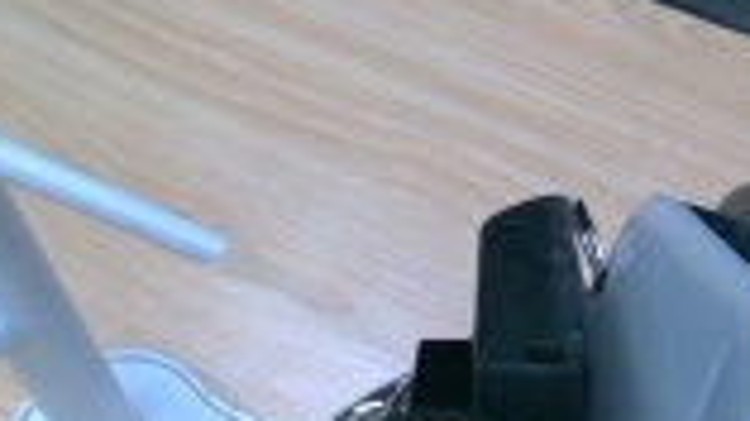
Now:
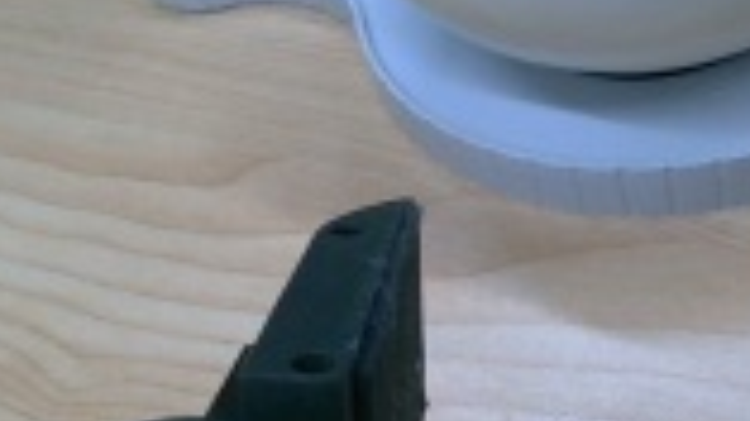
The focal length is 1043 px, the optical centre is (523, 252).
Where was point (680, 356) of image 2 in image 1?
out of view
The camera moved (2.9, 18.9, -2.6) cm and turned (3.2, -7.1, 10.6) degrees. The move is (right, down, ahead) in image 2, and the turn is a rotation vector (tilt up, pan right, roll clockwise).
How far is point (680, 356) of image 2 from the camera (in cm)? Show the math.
Same point in image 1: out of view, so can't triangulate
Estimated depth ≈ 20.4 cm
